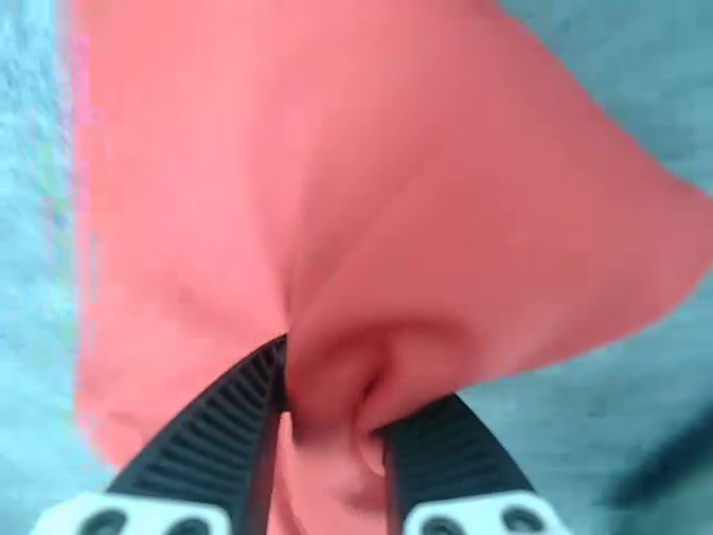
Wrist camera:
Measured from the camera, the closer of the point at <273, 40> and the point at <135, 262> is the point at <273, 40>.
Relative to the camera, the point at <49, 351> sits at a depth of 0.180 m.
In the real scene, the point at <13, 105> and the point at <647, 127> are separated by 0.171 m, point to point.
